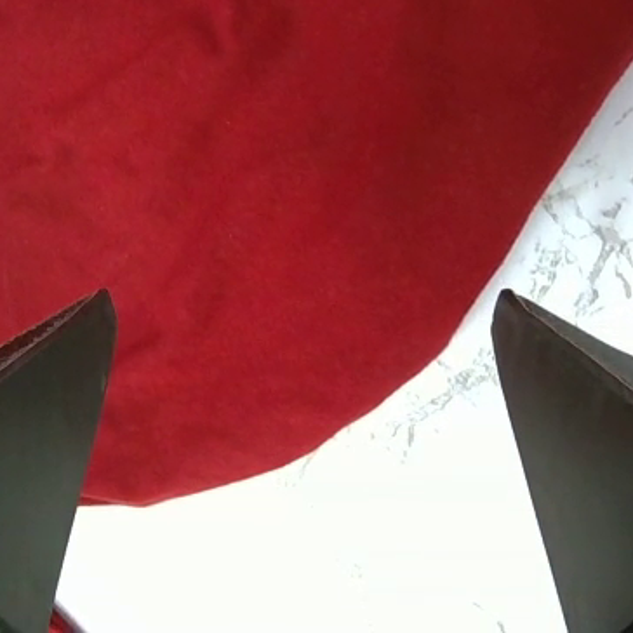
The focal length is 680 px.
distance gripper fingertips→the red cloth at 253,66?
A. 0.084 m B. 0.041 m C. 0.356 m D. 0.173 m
A.
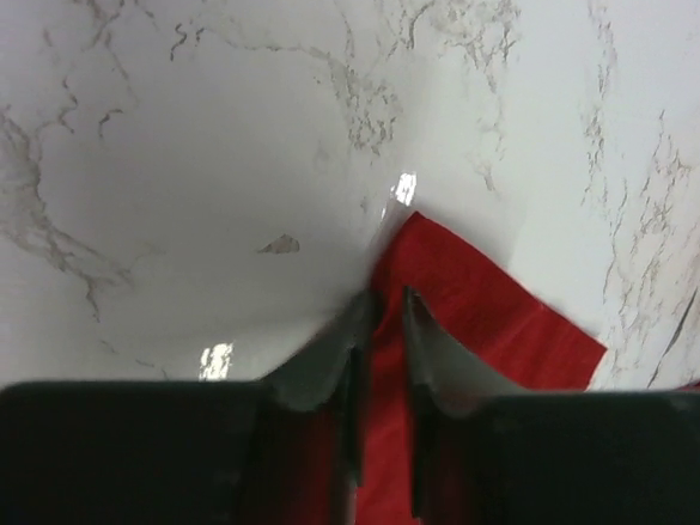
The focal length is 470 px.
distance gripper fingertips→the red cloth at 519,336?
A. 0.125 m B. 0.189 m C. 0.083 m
C.
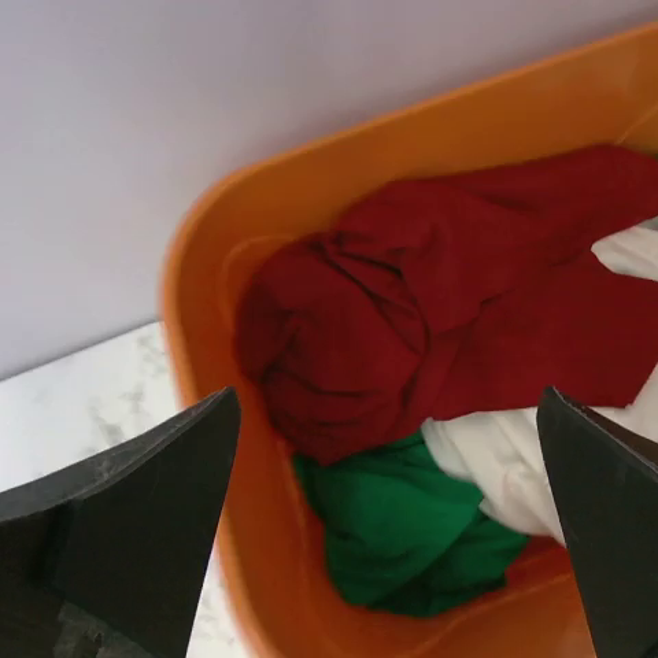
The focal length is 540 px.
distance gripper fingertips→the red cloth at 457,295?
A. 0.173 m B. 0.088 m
A.
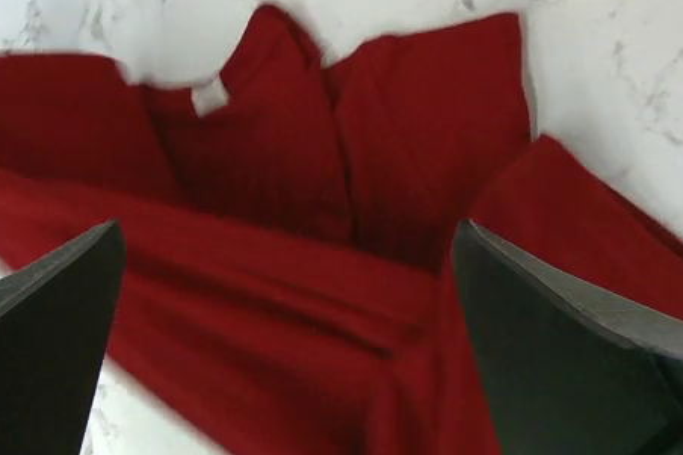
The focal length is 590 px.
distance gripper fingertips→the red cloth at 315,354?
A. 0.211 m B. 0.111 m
A.
